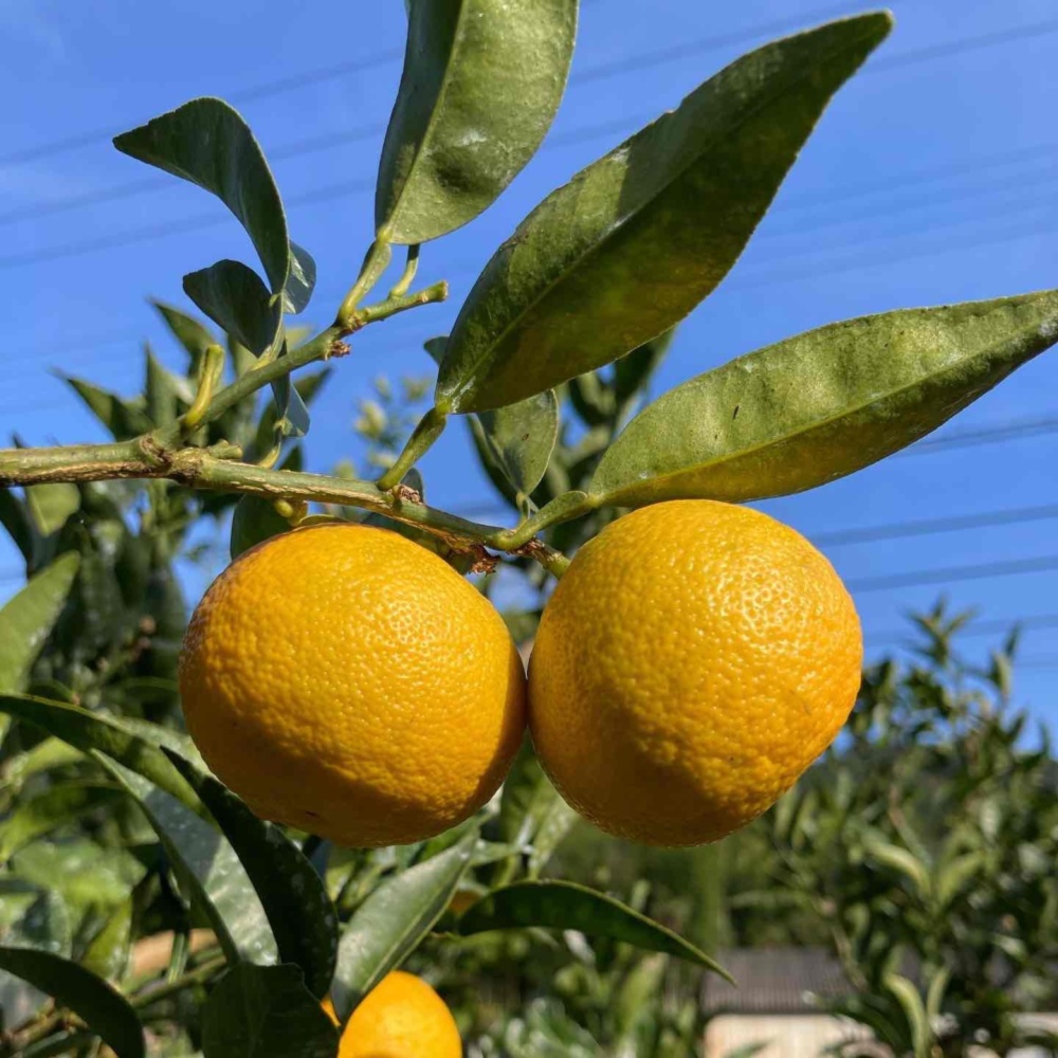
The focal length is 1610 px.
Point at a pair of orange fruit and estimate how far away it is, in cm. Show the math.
Position in the image: (455, 701)
Edge pixels: (185, 696), (857, 659)
Span in pixels = sqrt((857 - 185)**2 + (696 - 659)**2) = 673 px
Actual span ~ 13.0 cm
Distance from the camera = focal length * actual span / span in pixels = 1610 * 13.0 / 673 = 31.1 cm
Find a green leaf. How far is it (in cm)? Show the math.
Position in the image: (645, 223)
Edge pixels: (442, 411), (883, 14)
Span in pixels = sqrt((883 - 442)**2 + (411 - 14)**2) = 593 px
Actual span ~ 10.6 cm
Distance from the camera = focal length * actual span / span in pixels = 1610 * 10.6 / 593 = 28.8 cm
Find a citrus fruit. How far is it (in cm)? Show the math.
Position in the image: (691, 669)
Edge pixels: (586, 815), (792, 532)
Span in pixels = sqrt((792 - 586)**2 + (815 - 532)**2) = 350 px
Actual span ~ 6.7 cm
Distance from the camera = focal length * actual span / span in pixels = 1610 * 6.7 / 350 = 30.8 cm
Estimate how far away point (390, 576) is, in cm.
31.2
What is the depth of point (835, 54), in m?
0.259
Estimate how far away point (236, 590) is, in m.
0.315
